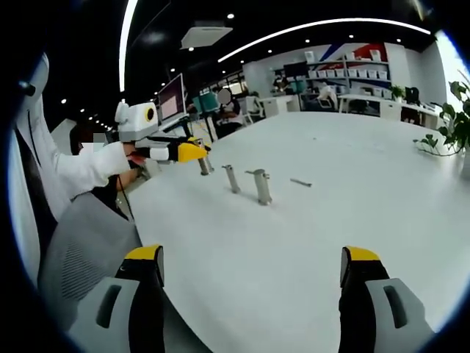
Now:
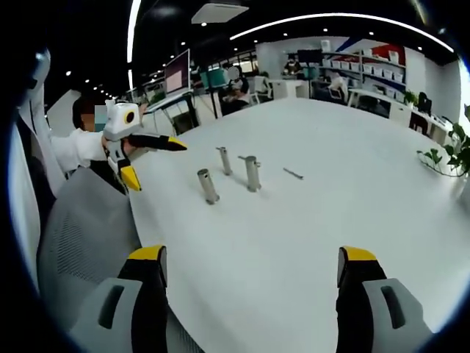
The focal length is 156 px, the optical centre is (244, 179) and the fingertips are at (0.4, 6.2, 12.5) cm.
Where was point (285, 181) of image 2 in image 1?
[294, 190]
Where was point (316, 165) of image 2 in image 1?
[320, 171]
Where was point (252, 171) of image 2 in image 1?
[261, 184]
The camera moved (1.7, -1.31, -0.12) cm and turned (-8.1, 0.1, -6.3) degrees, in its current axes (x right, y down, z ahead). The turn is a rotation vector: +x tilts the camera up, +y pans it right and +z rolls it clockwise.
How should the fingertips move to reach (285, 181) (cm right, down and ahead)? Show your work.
Match in image 1: (294, 190)
Lens distortion: small
With the camera's turn undone = (294, 190) rotated by (8.1, -0.1, 6.3) degrees = (293, 173)
Shift in x = 293 - 285 = 8 px, too small to triangulate
Depth by eye ≈ 29.6 cm
Right of the camera ≈ 8.0 cm
Down from the camera ≈ 0.3 cm
Offset = (right, down, depth) - fingertips = (8.0, 0.3, 29.6) - (0.4, 6.2, 12.5) = (7.6, -5.9, 17.1) cm
If I closed now, would that point be between the fingertips? no
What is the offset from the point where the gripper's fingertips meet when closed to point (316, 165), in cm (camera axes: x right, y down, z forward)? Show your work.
Match in image 1: (320, 171)
Lens distortion: small
With the camera's turn undone = (320, 171) rotated by (8.1, -0.1, 6.3) degrees = (322, 157)
Shift in y = 157 - 165 = -8 px, too small to triangulate
Depth by eye ≈ 32.2 cm
Right of the camera ≈ 16.0 cm
Down from the camera ≈ -3.3 cm
Offset = (right, down, depth) - fingertips = (16.0, -3.3, 32.2) - (0.4, 6.2, 12.5) = (15.6, -9.5, 19.7) cm
If I closed now, would that point be between the fingertips? no
